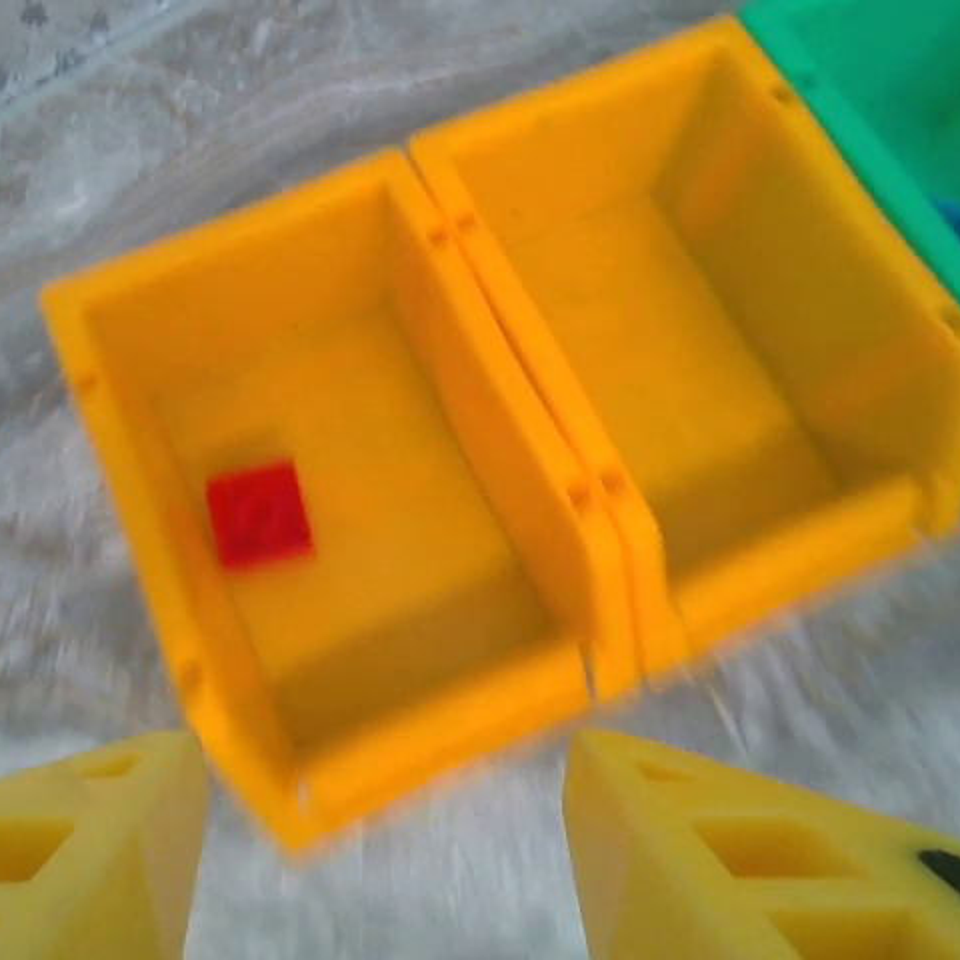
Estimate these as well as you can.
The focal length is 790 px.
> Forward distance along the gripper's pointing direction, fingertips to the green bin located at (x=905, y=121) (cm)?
Something like 29.5 cm.
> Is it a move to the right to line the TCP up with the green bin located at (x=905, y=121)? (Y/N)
Y
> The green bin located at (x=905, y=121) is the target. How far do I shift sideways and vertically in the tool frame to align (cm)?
It's 22.0 cm to the right and 6.8 cm up in the gripper's frame.
